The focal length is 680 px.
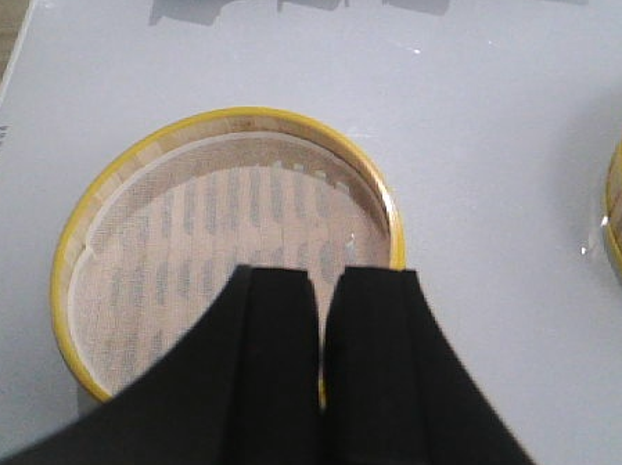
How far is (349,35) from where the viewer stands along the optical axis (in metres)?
0.582

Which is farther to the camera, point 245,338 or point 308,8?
point 308,8

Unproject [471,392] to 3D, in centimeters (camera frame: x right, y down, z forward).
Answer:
(2.0, 2.0, 8.7)

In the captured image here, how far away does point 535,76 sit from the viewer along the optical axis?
1.748 feet

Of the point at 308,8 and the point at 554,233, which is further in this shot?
the point at 308,8

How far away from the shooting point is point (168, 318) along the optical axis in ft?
1.473

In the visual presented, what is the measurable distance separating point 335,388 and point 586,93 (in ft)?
1.627

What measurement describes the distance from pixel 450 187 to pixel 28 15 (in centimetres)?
43.6

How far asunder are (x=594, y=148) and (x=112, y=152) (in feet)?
1.228

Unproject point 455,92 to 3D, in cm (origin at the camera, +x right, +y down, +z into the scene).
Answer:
(11.6, -11.3, 53.7)

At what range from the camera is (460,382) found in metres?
0.088

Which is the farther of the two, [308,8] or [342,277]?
[308,8]

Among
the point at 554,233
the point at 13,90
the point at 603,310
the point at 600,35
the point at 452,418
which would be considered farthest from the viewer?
the point at 13,90

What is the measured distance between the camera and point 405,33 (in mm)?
574

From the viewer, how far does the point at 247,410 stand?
0.084 meters

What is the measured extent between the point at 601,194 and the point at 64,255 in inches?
14.32

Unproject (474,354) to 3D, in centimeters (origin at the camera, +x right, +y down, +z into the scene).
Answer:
(10.3, 7.6, 43.5)

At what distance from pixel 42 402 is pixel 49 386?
0.010 m

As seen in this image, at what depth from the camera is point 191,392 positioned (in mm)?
81

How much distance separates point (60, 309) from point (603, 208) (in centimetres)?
36.1

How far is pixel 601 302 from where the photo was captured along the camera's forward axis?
17.26 inches

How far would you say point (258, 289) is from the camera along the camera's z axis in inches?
4.27

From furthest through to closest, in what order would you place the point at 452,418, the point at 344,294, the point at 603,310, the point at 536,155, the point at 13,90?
the point at 13,90 → the point at 536,155 → the point at 603,310 → the point at 344,294 → the point at 452,418
